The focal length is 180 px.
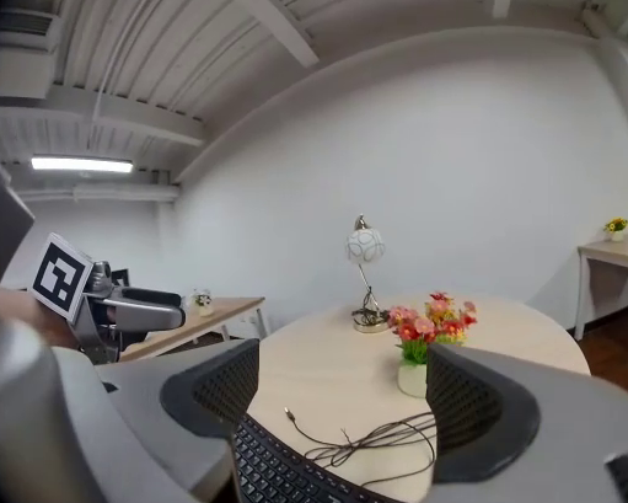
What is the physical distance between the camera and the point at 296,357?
556 mm

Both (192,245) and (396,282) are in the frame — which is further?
(192,245)

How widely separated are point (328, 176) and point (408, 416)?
1.507m

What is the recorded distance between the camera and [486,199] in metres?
0.894

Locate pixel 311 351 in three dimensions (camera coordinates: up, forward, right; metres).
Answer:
(-0.330, 0.577, -0.014)

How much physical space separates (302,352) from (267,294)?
1.467 metres

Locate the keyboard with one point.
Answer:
(301, 499)

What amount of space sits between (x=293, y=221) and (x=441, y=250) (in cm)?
124.1

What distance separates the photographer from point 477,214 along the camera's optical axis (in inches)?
37.04

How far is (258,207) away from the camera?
186.1 centimetres

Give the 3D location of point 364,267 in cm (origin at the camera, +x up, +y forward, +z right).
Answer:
(-12.6, 139.9, 38.9)

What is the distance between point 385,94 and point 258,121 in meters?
1.324

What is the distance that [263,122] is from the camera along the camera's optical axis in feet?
5.626

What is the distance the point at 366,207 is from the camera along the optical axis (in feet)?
4.350

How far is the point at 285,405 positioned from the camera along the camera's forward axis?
0.352 metres

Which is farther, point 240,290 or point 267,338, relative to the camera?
point 240,290

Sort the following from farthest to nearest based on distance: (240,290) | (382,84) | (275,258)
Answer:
1. (240,290)
2. (275,258)
3. (382,84)

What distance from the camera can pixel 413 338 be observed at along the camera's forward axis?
0.271 meters
